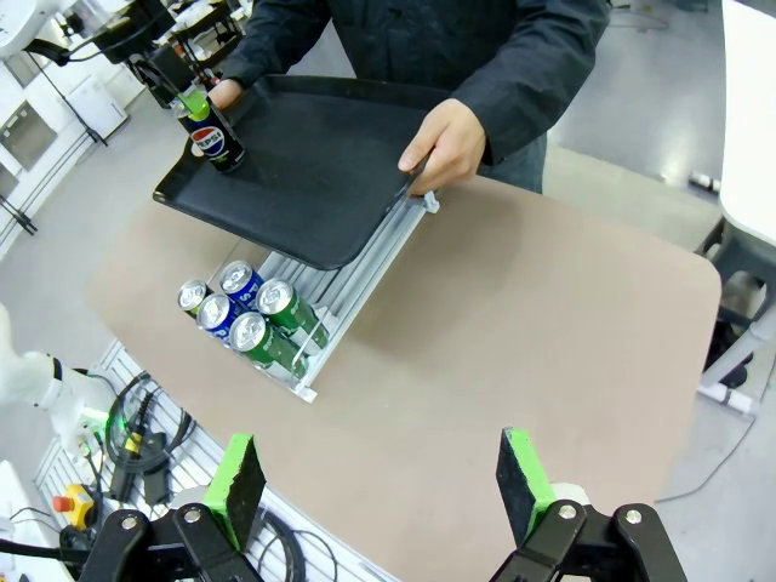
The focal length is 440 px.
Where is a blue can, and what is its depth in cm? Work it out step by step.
Pixel: (240, 281)
Edges: (231, 298), (256, 273)
Size in the image = sqrt((256 - 231)^2 + (298 - 273)^2) = 35 px
Physical size ≈ 4.7 cm
Distance = focal length * physical size / size in the image = 440 * 4.7 / 35 = 59.1 cm
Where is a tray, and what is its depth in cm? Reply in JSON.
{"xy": [317, 182], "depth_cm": 51.2}
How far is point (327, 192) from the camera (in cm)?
49.9
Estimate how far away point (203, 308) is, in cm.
55.0
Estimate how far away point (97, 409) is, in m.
0.807
